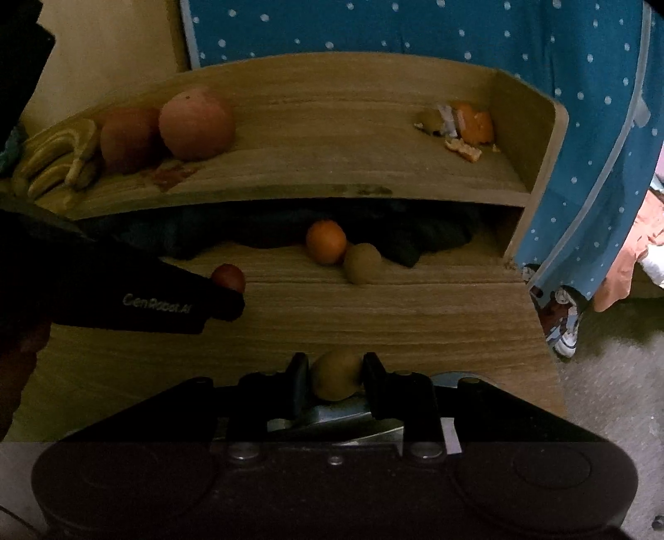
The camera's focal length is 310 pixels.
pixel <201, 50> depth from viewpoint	21.3 centimeters
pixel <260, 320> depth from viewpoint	21.2 centimeters
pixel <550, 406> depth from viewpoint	15.8 centimeters
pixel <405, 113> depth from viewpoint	24.9 centimeters
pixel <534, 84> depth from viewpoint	19.8 centimeters
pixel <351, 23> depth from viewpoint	19.6 centimeters
